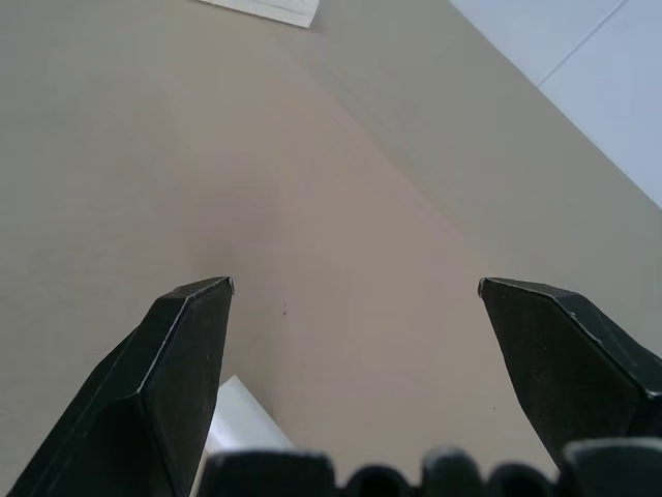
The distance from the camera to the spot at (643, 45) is 21 inches.
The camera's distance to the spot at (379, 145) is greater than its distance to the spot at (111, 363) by 13 inches.
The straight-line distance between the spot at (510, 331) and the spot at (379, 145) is 13 inches.
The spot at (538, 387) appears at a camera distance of 3 inches.
